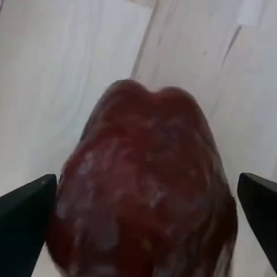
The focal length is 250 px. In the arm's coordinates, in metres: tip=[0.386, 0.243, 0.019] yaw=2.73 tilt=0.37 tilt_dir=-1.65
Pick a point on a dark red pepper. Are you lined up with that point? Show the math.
Dark red pepper: at (143, 184)
Where the gripper would land: (152, 184)
Offset right in the image ~ -0.001 m
Offset up in the image ~ 0.006 m
Image right, in the arm's axes = (cos(yaw), sin(yaw)) = (cos(2.73), sin(2.73)) = (-0.916, 0.400)
Image up, in the arm's axes = (-sin(yaw), cos(yaw)) = (-0.400, -0.916)
Move = offset right * image right + offset up * image up = -0.001 * (-0.916, 0.400) + 0.006 * (-0.400, -0.916) = (-0.001, -0.006) m
Target = tip + move = (0.386, 0.243) + (-0.001, -0.006) = (0.385, 0.237) m
Distance to move = sqrt((-0.001)**2 + (-0.006)**2) = 0.006 m
Lined up (within 0.02 m)? 0.006 < 0.02, so yes
